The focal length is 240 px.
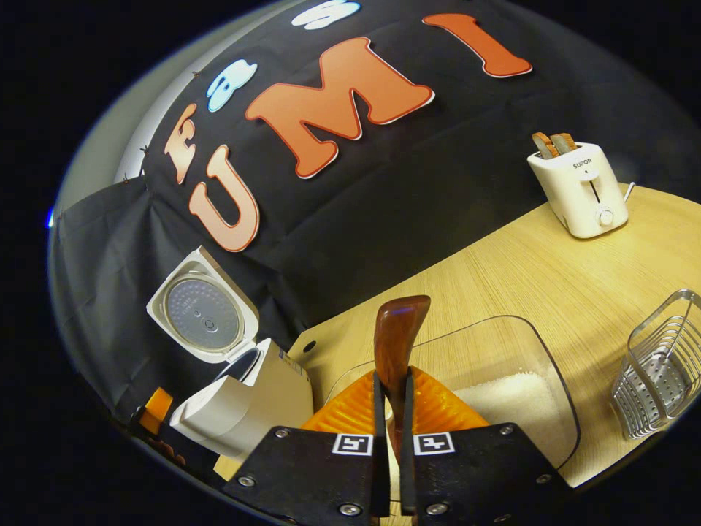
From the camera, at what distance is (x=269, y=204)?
27.59 inches

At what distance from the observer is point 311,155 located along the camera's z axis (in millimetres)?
591

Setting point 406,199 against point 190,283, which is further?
point 406,199

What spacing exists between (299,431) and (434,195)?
24.91 inches

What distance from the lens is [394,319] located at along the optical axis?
104 mm

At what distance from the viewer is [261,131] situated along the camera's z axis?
1.900 feet

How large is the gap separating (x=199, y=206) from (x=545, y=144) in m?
1.080

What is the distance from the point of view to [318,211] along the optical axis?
0.682 m

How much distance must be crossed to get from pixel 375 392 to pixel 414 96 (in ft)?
2.197

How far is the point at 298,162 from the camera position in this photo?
60.9 cm

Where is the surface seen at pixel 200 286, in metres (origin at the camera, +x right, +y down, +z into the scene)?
(-0.363, 0.059, 0.475)

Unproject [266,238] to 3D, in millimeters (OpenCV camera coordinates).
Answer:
(-290, -94, 762)

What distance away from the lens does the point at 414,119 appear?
18.93 inches

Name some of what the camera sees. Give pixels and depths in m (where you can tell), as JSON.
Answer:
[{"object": "white toaster", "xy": [582, 190], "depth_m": 0.231}, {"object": "wire chopstick holder", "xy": [666, 364]}]

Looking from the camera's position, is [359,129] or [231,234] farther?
[231,234]

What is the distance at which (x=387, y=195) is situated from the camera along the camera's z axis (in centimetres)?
61.0

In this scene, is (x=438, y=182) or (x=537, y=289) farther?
(x=438, y=182)

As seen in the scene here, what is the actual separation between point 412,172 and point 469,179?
156 mm
